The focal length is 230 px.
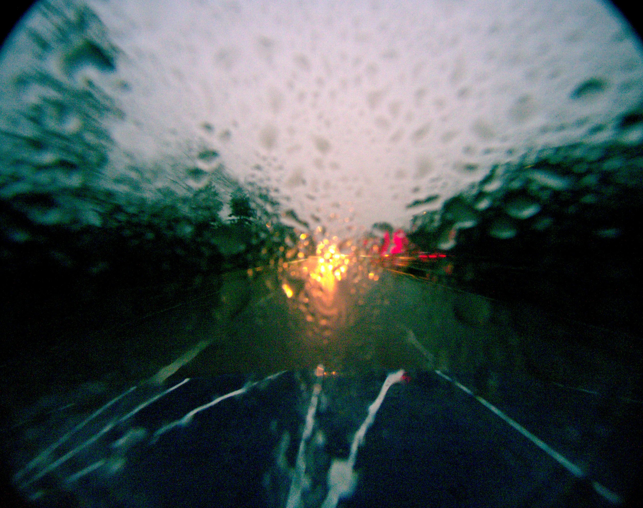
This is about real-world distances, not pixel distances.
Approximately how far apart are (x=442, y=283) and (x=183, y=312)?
11.2 meters

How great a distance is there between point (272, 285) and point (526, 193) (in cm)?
3275

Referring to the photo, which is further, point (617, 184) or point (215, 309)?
point (617, 184)

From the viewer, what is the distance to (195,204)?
26.1 meters

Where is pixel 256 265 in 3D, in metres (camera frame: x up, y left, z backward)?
(-1.60, 11.71, -40.17)

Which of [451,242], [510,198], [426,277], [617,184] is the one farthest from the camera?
[451,242]

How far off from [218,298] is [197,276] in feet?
48.9

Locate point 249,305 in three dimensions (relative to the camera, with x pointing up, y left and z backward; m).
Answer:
(-1.72, 2.58, -7.92)

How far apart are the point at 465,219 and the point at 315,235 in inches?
1683

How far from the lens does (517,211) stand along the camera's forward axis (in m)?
32.9

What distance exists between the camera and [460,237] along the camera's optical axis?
41785mm

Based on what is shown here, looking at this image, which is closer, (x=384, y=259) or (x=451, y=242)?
(x=384, y=259)

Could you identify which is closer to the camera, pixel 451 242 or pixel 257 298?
pixel 257 298

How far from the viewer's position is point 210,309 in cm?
770

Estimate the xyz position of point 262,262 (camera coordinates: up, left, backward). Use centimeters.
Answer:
(-108, 1131, -4266)

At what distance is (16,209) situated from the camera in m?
7.62

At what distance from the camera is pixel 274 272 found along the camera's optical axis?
25.1m

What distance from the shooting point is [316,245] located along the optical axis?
3351 mm

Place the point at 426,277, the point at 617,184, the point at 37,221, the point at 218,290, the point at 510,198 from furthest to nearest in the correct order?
the point at 510,198, the point at 617,184, the point at 426,277, the point at 218,290, the point at 37,221

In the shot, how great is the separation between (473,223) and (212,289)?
3976cm

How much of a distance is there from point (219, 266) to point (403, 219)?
21.7m

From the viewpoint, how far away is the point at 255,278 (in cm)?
1851

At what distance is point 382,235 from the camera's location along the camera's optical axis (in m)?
21.7
